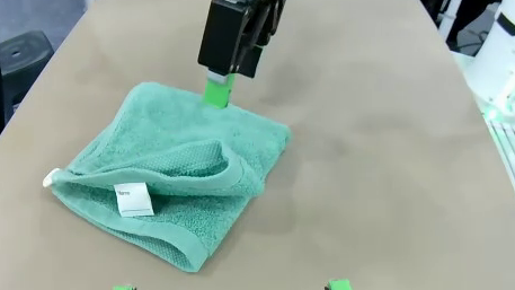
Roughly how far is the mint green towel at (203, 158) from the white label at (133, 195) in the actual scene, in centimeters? 7.4 centimeters.
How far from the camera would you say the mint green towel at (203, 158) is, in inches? 14.9 inches.
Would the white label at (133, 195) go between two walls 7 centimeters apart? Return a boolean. True
